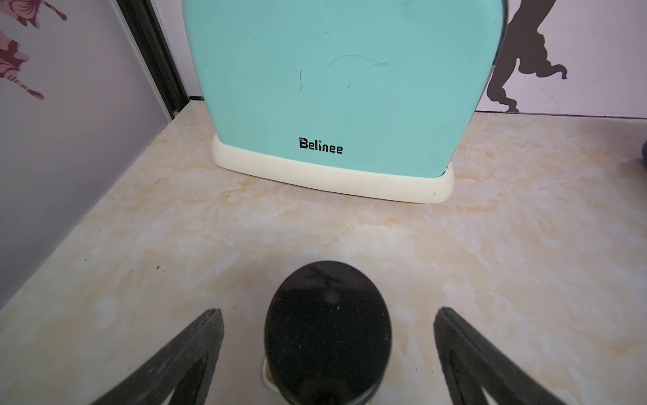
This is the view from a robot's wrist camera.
(1) Distance between end-effector fingertips and the mint toaster at column 332, row 87 (centimeters)? Just the number.
Solution: 15.0
